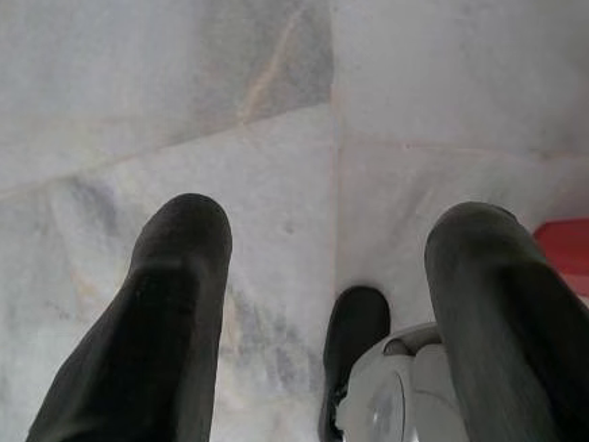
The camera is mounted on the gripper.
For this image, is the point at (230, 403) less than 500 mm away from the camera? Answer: No.
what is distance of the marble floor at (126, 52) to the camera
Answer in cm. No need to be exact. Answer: 68
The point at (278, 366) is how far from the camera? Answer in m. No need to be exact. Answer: 0.66
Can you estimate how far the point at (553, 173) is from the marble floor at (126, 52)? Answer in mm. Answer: 544
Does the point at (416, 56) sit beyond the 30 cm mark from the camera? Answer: Yes.
